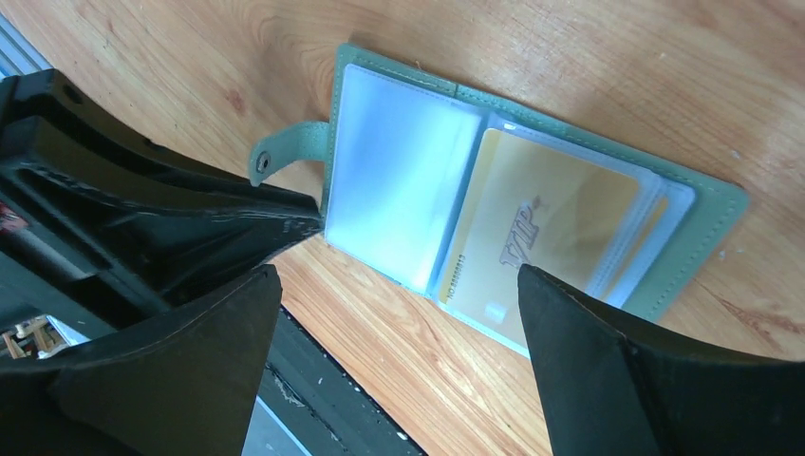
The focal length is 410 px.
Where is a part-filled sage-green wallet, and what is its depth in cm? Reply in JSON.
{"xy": [477, 189], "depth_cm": 16.2}
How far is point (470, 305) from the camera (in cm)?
18.5
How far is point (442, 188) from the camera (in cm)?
17.0
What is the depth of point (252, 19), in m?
0.208
